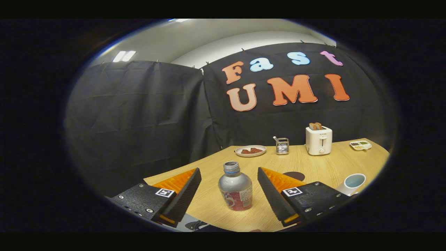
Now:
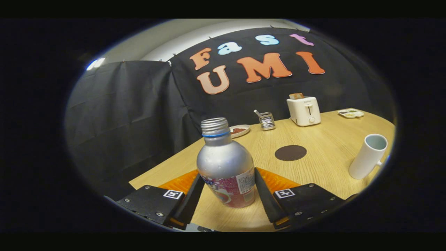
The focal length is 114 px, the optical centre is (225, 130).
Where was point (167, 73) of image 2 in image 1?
[199, 82]
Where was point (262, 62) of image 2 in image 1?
[291, 85]
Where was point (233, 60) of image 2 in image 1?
[264, 79]
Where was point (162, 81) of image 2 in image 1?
[193, 90]
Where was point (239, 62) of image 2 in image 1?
[269, 82]
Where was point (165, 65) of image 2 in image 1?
[197, 73]
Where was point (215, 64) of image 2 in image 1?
[245, 80]
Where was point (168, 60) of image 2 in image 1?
[201, 68]
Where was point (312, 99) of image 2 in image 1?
[328, 132]
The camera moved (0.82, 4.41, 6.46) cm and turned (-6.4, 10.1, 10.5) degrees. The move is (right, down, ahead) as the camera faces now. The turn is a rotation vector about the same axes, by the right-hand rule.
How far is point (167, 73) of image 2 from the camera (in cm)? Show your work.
Match in image 1: (199, 82)
Lens distortion: too large to triangulate
Depth ~ 109.1 cm
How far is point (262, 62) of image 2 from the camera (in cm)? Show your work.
Match in image 1: (291, 85)
Lens distortion: too large to triangulate
Depth ~ 74.5 cm
